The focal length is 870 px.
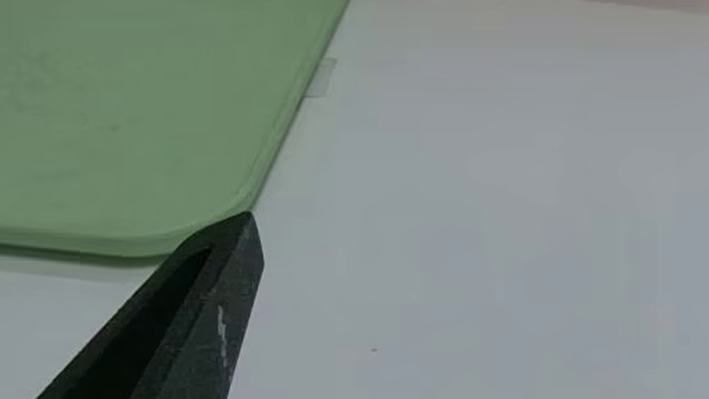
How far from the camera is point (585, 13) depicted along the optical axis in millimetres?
407

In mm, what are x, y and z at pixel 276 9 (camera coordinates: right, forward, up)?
(-32, 399, 82)

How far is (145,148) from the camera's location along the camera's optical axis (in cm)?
31.8

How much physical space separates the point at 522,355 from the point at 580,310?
27 mm

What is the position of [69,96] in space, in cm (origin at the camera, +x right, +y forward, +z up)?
(-10.1, 34.4, 3.7)

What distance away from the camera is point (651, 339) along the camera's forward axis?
0.242m

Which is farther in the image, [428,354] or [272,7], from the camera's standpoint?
[272,7]

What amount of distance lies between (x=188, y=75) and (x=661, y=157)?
185 mm

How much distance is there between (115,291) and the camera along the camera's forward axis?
26.7 cm

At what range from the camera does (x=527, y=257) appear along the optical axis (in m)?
0.273

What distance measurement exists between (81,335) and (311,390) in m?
0.067

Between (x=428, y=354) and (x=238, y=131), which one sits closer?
(x=428, y=354)

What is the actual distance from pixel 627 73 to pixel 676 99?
0.026 meters

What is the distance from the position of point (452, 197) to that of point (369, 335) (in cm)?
7.0

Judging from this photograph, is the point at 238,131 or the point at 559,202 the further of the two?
the point at 238,131

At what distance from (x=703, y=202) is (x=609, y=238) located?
4.2cm

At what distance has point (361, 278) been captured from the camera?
26.7cm

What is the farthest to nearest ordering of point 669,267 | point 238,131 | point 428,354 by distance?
point 238,131 → point 669,267 → point 428,354

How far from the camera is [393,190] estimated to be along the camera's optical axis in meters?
0.301

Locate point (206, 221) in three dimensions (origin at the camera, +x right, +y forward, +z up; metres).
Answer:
(-0.045, 0.285, -0.008)

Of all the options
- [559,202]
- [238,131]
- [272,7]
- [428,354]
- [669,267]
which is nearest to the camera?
[428,354]

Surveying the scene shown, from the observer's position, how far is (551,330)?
247 mm

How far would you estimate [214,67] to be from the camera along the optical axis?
0.361 m
